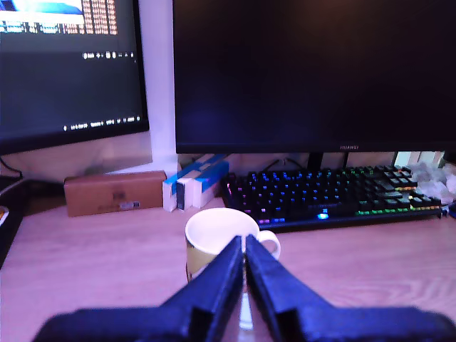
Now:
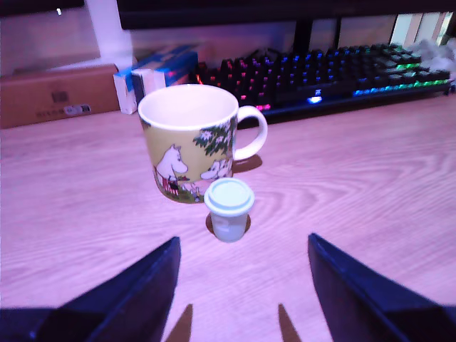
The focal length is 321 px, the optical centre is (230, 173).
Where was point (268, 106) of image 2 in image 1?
[283, 219]
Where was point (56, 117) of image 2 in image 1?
[112, 210]
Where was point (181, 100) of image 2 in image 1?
[216, 220]
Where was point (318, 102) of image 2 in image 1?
[325, 218]
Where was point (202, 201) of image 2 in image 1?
hidden
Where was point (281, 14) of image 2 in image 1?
[298, 149]
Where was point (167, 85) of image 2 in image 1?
[202, 191]
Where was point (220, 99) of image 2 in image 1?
[246, 223]
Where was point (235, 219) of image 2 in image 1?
[250, 331]
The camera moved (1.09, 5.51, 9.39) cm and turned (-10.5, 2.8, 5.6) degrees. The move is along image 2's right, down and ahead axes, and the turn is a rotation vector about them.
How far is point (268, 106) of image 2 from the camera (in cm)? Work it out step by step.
Match in image 1: (283, 219)
Lens distortion: small
Without the rotation = (283, 219) rotated by (10.5, -2.8, -5.6) degrees = (268, 155)
Parallax in y = 155 - 106 = 49 px
Pixels from centre = 155 - 173 = -18 px
Depth = (focal length * move down - pixels from centre * move ahead) / parallax = (321 * 5.51 - (-18) * 9.39) / 49 = (1768.71 - (-169.02)) / 49 = 1937.73 / 49 = 39.5 cm
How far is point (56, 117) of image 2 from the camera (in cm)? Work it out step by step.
Match in image 1: (112, 210)
Lens distortion: small
Without the rotation = (112, 210) rotated by (10.5, -2.8, -5.6) degrees = (96, 163)
Parallax in y = 163 - 117 = 46 px
Pixels from centre = 163 - 173 = -10 px
Depth = (focal length * move down - pixels from centre * move ahead) / parallax = (321 * 5.51 - (-10) * 9.39) / 46 = (1768.71 - (-93.9)) / 46 = 1862.61 / 46 = 40.5 cm
